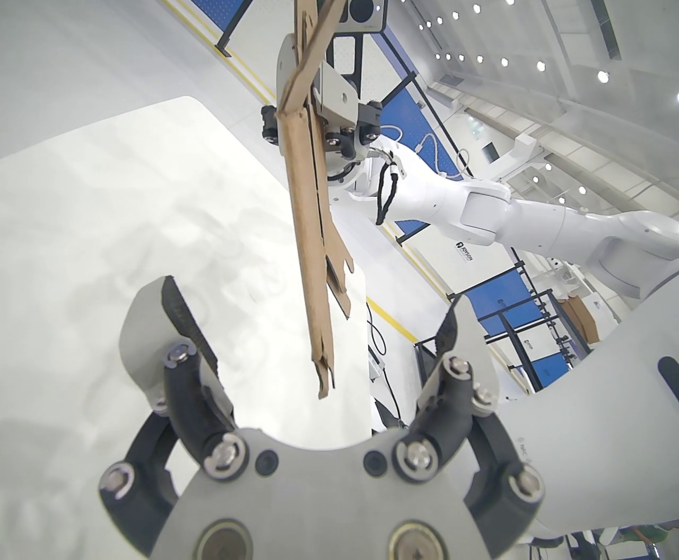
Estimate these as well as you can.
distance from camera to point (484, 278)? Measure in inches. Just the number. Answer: 138.9
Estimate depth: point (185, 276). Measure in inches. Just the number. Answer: 12.2
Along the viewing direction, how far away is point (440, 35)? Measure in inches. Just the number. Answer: 184.3
